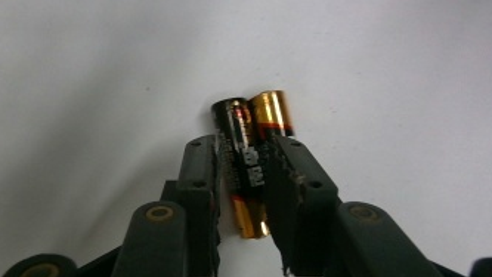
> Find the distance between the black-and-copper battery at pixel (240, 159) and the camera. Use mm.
About 97 millimeters from the camera.
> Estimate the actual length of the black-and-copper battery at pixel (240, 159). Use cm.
Roughly 4.7 centimeters at its longest.
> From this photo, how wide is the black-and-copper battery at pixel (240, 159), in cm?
Roughly 1.1 centimeters.
